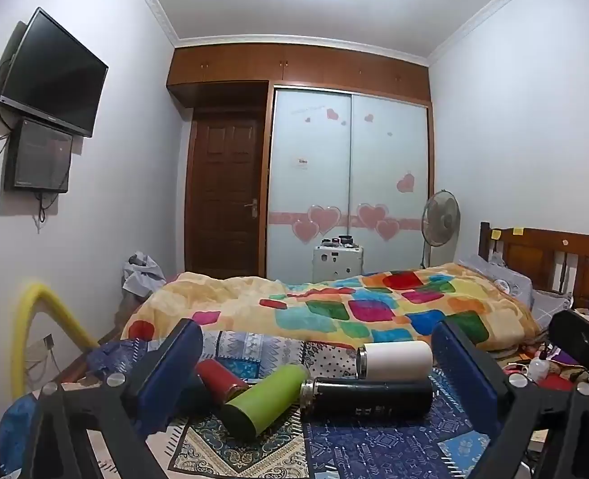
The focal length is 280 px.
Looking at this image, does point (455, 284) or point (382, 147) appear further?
point (382, 147)

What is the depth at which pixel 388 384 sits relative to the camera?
369 mm

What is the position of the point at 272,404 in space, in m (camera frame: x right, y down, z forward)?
(-0.037, 0.239, 0.352)

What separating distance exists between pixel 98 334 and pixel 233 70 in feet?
7.742

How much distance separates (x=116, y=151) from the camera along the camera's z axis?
1537 millimetres

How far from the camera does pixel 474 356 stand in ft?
0.236

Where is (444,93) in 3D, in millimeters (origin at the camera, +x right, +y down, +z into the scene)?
(1339, -1349, 1993)

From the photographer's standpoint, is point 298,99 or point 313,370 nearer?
point 313,370

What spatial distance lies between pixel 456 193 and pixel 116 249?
8.619 feet

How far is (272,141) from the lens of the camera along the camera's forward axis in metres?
2.286

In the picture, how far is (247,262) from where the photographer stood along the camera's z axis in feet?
9.677

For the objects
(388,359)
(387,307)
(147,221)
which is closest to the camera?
(388,359)

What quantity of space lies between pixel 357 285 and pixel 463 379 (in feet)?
4.023

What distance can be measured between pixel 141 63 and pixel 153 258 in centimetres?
167.0

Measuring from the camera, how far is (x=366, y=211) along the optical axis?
2351 mm

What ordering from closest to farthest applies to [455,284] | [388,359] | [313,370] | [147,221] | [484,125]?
1. [388,359]
2. [313,370]
3. [455,284]
4. [484,125]
5. [147,221]

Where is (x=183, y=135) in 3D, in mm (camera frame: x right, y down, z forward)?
(-1272, -1159, 2798)

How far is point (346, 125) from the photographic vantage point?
2283mm

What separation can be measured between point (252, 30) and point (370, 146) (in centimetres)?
157.5

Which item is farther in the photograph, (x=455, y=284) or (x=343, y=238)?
(x=343, y=238)

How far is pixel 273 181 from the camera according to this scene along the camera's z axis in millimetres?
2317

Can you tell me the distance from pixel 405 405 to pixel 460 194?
2045 millimetres

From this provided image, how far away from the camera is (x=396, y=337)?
30.83 inches
